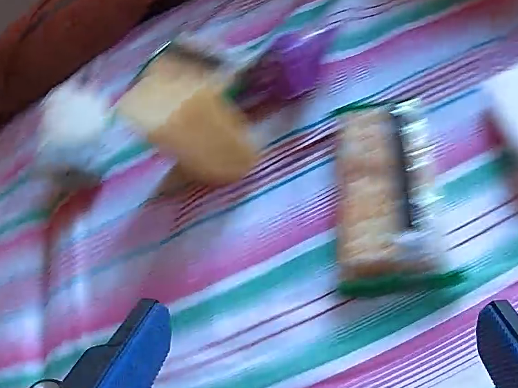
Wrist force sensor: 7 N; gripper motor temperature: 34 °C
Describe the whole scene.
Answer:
Several blurry items, including snack-like packets and a white object with a reddish-brown part below it, are spread over a striped cloth. Blue gripper fingertips show at the bottom left and right edges, and something dark reddish-brown is in the top left corner.
How wide is the cracker packet located at (384, 199), for grasping purposes (centimetres)? Roughly is fine. Return JSON.
Answer:
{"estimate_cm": 5}
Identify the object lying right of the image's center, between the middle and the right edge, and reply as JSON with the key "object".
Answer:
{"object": "packet of crackers or biscuits in clear wrapping"}
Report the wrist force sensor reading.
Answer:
The wrist force sensor reads 7 N.
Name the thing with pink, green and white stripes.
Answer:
a striped cloth
